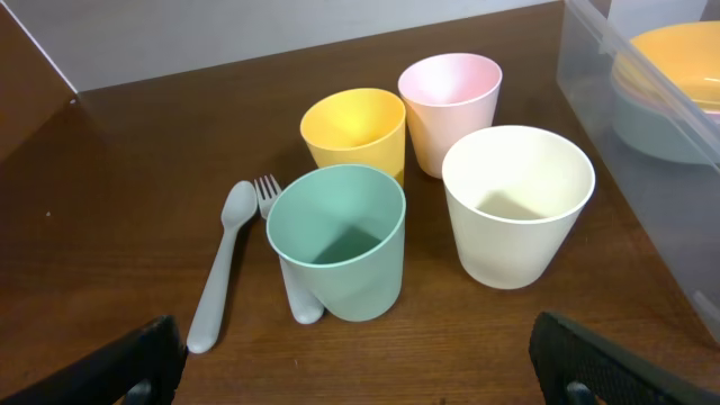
Q1. To come at the pink cup @ (448, 84) from its side facing away from the gripper, should you approach it from its right or left, in the camera's view?
A1. Right

Q2. After a vertical cut through the gripper's center, which piece, left or right, should I keep to get rid of the pink cup @ (448, 84)?
A2. Left

